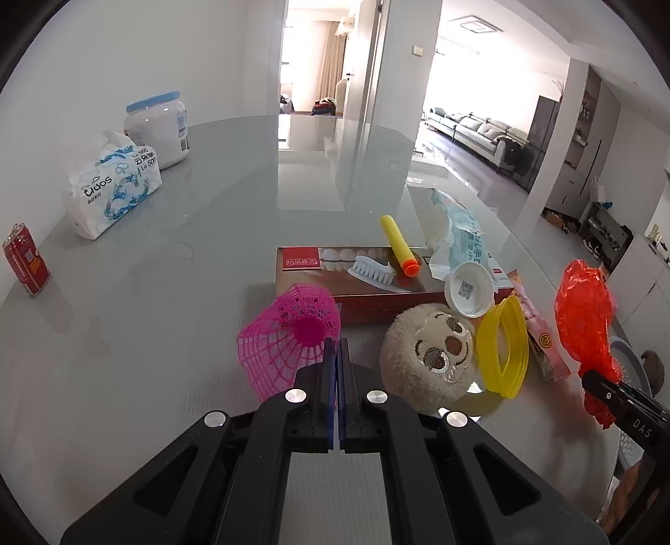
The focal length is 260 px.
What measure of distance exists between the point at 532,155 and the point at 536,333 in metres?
4.53

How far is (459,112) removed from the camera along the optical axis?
4691mm

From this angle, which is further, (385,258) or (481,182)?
(481,182)

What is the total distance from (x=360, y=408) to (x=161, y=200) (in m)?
0.40

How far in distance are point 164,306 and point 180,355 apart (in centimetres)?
5.5

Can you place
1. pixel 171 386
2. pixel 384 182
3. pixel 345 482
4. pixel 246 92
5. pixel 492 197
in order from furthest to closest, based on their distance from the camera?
pixel 492 197
pixel 246 92
pixel 384 182
pixel 171 386
pixel 345 482

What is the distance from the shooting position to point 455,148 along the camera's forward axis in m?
4.13

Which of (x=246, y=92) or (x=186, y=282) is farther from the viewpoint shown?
(x=246, y=92)

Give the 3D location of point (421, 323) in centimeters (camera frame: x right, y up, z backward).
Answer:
(5.4, -2.6, -15.2)

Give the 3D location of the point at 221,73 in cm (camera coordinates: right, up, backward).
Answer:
(-76.9, 140.4, -118.5)

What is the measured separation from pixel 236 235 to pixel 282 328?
0.17 metres

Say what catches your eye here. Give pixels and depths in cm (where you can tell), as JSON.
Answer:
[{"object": "red box", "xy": [336, 272], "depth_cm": 18.4}, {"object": "wet-wipe pack", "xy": [459, 234], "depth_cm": 18.0}, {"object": "yellow square ring", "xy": [504, 347]}, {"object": "pink mesh shuttlecock", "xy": [289, 338]}, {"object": "red can", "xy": [27, 260]}, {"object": "yellow foam dart", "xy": [398, 245], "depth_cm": 20.0}]

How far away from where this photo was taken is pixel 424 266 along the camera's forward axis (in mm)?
199

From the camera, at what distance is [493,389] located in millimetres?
145

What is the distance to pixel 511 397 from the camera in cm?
14.3

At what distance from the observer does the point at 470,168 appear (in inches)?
130.06

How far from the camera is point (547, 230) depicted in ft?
7.44

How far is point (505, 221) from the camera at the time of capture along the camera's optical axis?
85.03 inches
